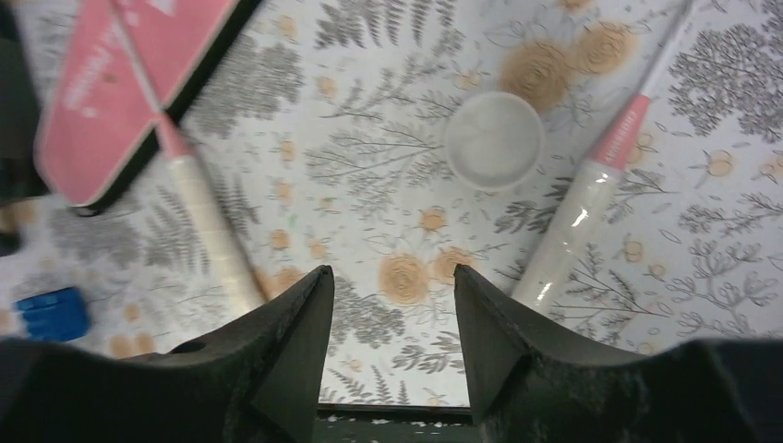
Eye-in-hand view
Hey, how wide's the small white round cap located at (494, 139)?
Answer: about 6.6 cm
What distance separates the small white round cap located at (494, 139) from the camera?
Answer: about 27.4 cm
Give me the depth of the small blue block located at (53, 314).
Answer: about 43.3 cm
